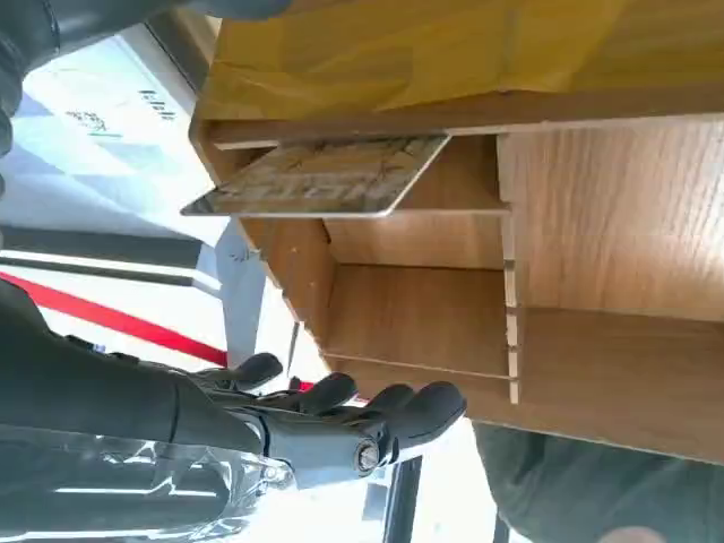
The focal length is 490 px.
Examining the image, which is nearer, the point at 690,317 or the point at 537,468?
the point at 690,317

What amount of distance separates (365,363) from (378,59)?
0.161 metres

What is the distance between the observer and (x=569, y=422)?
0.229 meters

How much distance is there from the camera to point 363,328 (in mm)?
253

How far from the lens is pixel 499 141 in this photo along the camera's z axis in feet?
0.435

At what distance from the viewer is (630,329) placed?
237 mm

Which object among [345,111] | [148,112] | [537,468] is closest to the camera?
[345,111]

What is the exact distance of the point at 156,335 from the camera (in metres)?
1.072

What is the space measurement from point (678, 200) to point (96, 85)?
239 mm

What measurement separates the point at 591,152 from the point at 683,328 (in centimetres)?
11.0

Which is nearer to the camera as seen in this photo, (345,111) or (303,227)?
(345,111)

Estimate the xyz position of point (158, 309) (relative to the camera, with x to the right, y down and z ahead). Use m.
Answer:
(-1.414, 0.264, 3.318)

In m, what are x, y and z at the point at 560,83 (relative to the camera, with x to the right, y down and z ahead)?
(0.049, -0.047, 0.125)

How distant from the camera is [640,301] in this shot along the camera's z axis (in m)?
0.231

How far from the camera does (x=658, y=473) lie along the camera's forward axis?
74.6 cm

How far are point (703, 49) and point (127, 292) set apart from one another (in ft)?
12.230

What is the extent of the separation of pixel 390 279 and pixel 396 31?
0.439ft

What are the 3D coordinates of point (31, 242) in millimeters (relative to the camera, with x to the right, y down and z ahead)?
(-2617, -229, 3692)

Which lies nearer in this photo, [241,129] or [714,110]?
[714,110]

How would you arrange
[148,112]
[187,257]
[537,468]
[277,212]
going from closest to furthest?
1. [277,212]
2. [148,112]
3. [537,468]
4. [187,257]

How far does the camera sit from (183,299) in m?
3.284

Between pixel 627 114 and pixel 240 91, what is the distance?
0.112 metres

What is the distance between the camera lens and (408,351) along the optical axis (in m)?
0.242
